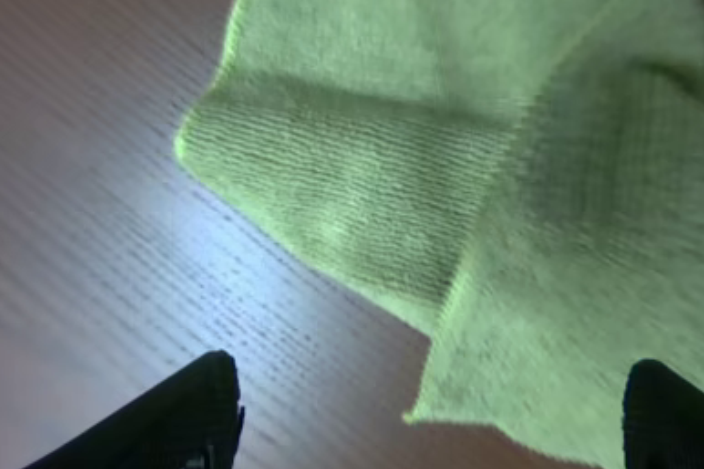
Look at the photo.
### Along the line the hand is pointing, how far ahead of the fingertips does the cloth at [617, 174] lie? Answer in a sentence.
The gripper's remaining advance to be level with the cloth at [617, 174] is 6.9 centimetres.

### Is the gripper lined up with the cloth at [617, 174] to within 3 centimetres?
no

